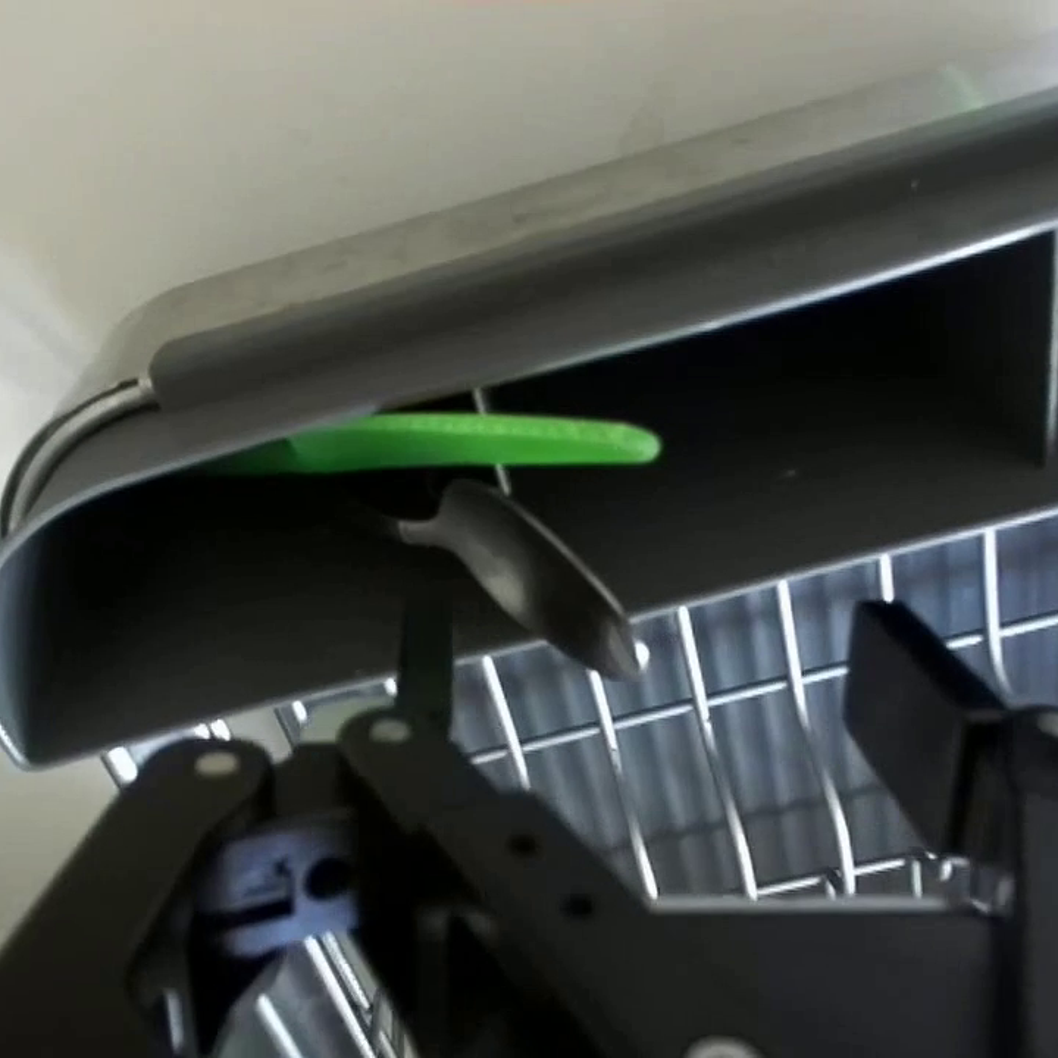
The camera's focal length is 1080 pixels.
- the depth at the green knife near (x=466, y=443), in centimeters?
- Depth: 17.8 cm.
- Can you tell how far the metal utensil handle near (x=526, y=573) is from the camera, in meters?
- Around 0.180 m.
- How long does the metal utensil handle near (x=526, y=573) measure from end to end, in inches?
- close to 1.7 in
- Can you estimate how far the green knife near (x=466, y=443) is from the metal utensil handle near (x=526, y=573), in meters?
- Best guess: 0.024 m.
